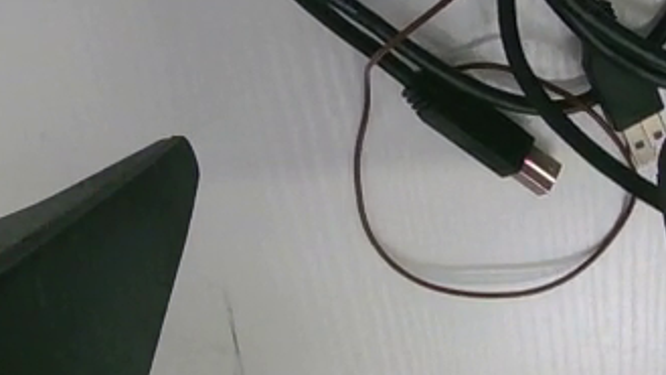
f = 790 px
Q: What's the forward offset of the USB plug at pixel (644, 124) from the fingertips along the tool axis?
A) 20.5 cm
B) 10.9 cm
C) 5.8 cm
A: C
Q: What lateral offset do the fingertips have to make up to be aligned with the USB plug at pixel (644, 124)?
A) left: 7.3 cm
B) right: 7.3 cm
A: B
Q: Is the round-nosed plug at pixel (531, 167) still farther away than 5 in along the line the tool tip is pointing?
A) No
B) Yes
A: A
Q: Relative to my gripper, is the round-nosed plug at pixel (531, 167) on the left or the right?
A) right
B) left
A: A
